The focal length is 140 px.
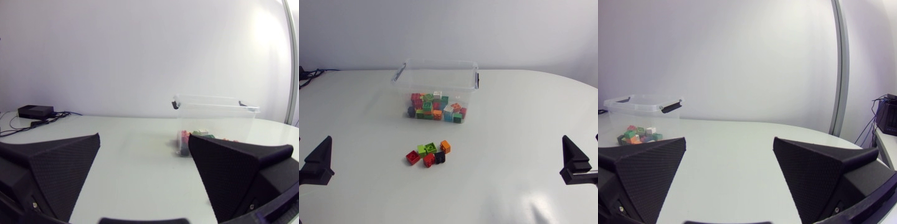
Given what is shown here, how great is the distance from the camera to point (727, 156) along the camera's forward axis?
1.457 ft

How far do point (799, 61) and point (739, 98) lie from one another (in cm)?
42.4

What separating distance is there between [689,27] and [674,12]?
15.5 centimetres

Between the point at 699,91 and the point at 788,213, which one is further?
the point at 699,91

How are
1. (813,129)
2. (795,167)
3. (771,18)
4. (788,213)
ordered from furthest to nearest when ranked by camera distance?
(813,129) > (771,18) > (788,213) > (795,167)

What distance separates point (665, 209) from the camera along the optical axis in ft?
0.647

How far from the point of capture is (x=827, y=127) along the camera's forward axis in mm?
899

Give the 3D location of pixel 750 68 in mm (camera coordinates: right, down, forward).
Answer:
(22, -241, 755)

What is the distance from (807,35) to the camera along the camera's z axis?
735mm

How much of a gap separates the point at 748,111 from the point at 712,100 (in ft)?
0.701

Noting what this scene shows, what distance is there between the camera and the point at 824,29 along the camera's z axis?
73.2cm

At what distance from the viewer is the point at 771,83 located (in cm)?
78.9

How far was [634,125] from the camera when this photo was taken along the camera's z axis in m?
0.325

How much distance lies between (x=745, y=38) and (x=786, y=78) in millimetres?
323

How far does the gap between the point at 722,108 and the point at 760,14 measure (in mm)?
596

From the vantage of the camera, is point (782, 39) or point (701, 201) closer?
point (701, 201)

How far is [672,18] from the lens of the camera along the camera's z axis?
2.024 feet

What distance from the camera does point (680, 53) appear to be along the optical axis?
0.688m

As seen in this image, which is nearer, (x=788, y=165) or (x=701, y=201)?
(x=788, y=165)

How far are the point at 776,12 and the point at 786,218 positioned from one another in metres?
0.927

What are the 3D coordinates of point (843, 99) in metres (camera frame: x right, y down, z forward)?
(0.486, -0.056, 0.596)

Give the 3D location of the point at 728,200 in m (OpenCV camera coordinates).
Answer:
(-0.036, 0.193, 0.264)

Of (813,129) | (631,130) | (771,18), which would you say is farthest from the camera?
(813,129)
